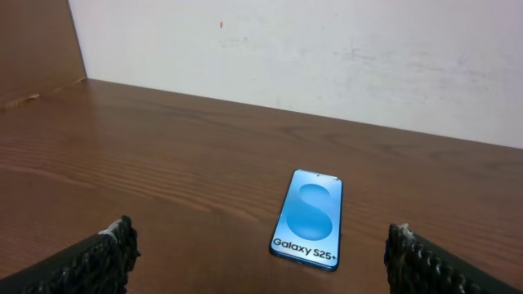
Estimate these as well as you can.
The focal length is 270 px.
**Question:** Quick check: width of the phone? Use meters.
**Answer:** 0.073

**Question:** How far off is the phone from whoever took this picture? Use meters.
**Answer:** 0.308

